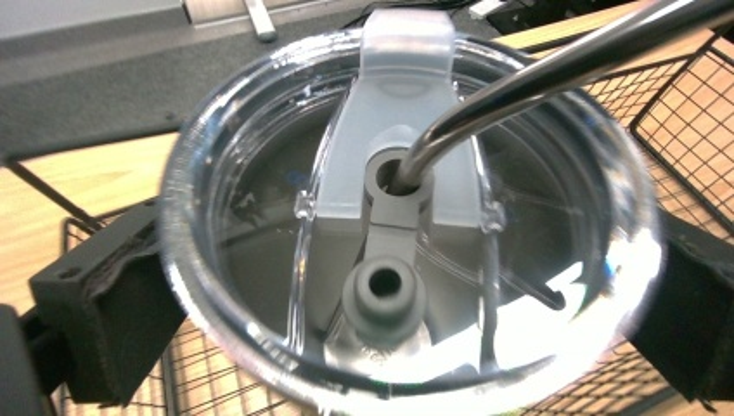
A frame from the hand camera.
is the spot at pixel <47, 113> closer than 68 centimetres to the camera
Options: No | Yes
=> No
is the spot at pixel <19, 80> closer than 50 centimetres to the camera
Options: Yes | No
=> No
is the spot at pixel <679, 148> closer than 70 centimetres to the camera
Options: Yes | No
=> Yes
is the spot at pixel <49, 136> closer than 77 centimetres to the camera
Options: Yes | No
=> No
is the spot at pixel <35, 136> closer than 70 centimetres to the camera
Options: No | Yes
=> No
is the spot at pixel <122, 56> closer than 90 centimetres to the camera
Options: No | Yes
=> No
